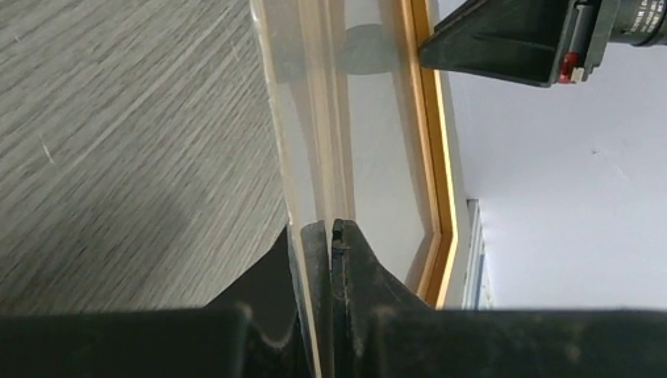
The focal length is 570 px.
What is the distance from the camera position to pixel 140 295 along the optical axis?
0.445 ft

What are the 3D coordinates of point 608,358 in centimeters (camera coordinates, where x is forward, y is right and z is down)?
(3.3, 1.6, 1.0)

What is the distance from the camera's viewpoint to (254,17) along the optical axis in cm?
18.0

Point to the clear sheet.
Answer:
(312, 77)

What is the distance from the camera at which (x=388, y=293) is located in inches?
3.60

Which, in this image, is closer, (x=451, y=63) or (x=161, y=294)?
(x=161, y=294)

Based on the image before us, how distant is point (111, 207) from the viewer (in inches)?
4.97

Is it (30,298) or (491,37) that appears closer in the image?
(30,298)

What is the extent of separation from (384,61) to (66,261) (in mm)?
224

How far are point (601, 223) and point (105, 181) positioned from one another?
2.093ft

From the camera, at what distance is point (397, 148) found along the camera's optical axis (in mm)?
325

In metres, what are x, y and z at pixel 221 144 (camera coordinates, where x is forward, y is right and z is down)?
(0.168, -0.033, -0.013)

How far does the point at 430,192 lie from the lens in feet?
1.303

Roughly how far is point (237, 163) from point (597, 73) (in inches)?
18.62

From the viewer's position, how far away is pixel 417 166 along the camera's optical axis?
0.367m

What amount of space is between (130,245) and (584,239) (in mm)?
643

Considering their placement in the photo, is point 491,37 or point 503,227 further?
point 503,227

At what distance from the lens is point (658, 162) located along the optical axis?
0.580 meters
